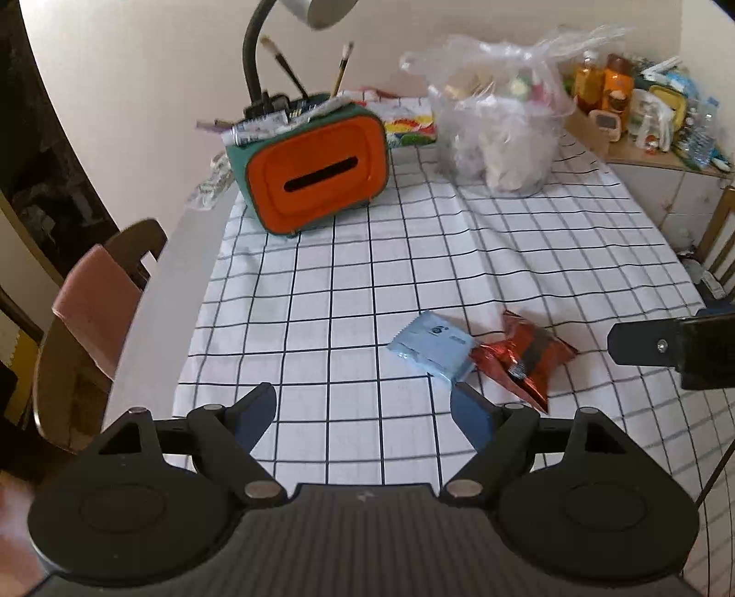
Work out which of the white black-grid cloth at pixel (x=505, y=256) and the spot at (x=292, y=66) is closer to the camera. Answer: The white black-grid cloth at pixel (x=505, y=256), it seems.
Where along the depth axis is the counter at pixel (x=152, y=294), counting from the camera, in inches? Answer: 16.9 inches, roughly.
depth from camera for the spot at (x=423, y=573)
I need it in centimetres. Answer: The spot at (x=423, y=573) sits about 4.0 centimetres away.
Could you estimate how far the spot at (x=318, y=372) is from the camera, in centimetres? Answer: Looks like 32.9 centimetres.
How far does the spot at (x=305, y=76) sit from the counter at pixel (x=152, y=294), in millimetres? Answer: Close to 589 millimetres.
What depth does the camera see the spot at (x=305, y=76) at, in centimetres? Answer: The depth is 66.3 centimetres.
